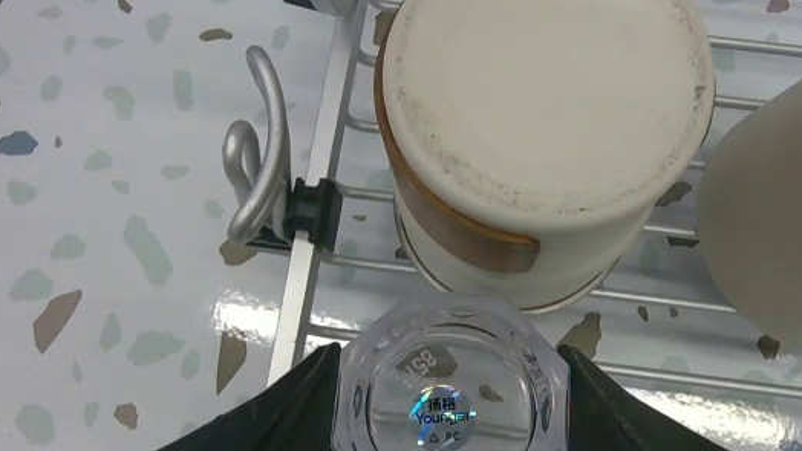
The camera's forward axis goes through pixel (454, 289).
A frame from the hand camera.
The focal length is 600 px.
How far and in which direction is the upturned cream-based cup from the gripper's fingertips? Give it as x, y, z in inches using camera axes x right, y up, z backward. (0.7, 2.4, 1.4)
